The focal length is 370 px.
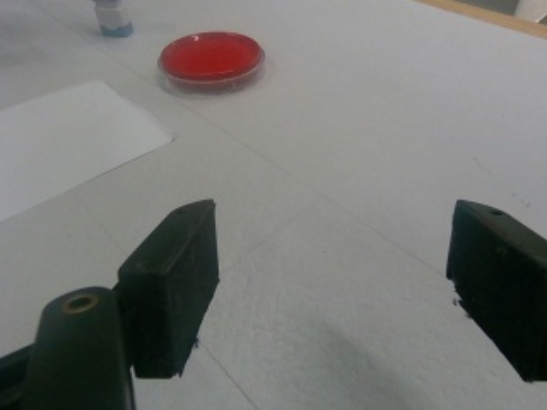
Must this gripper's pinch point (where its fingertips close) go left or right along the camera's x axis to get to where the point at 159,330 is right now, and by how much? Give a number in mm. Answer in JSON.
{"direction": "left", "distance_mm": 39}

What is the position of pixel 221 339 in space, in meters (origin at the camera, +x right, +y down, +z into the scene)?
(-0.020, 0.051, 0.144)

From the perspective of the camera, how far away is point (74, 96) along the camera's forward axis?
27.2 centimetres

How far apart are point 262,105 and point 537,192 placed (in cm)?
17.6

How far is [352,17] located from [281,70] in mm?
133

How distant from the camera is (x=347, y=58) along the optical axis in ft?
0.997

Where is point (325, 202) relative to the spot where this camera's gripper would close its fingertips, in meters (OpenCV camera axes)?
(0.010, -0.010, 0.080)

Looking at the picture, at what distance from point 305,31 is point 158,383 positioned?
31.7 cm

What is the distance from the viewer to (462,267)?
92mm

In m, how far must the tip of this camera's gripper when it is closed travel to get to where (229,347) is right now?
0.063

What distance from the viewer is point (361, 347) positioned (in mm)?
137

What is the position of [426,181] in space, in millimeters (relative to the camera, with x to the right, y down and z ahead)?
(85, -13, 199)

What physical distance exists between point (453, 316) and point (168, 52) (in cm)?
26.2

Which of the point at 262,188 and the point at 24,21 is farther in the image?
the point at 24,21

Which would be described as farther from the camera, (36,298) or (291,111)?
(291,111)

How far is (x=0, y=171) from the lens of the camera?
0.217 metres

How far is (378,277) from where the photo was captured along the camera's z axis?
0.518 ft

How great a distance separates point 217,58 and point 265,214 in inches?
5.88

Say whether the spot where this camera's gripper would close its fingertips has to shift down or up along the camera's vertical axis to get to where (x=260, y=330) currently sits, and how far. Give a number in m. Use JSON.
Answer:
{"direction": "down", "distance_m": 0.041}

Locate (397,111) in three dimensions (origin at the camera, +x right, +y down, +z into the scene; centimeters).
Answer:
(8.5, -6.4, 24.9)

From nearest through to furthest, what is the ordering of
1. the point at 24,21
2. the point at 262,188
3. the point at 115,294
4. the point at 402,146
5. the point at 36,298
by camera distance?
the point at 115,294
the point at 36,298
the point at 262,188
the point at 402,146
the point at 24,21

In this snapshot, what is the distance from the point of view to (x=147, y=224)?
0.186 metres

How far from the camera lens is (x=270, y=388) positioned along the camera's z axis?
0.426 feet

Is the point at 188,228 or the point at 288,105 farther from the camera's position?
the point at 288,105

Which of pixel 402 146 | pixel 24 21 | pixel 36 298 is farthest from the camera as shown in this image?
pixel 24 21

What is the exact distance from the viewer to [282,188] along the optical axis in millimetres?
200

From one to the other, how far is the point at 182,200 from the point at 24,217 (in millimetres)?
77
